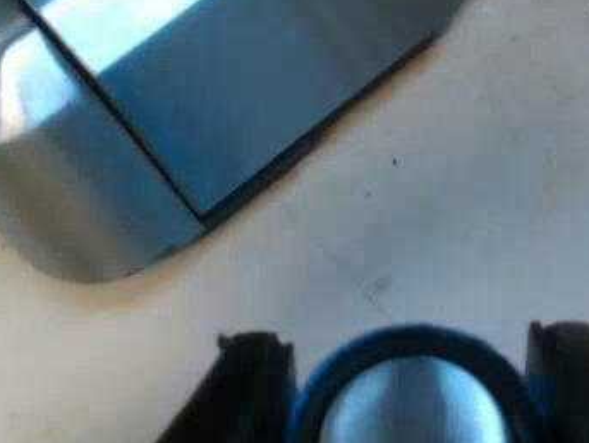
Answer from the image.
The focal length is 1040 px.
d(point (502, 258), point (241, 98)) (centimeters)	5
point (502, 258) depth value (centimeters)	17
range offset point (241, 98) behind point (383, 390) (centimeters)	6
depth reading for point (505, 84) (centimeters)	19
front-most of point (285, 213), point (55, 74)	point (55, 74)
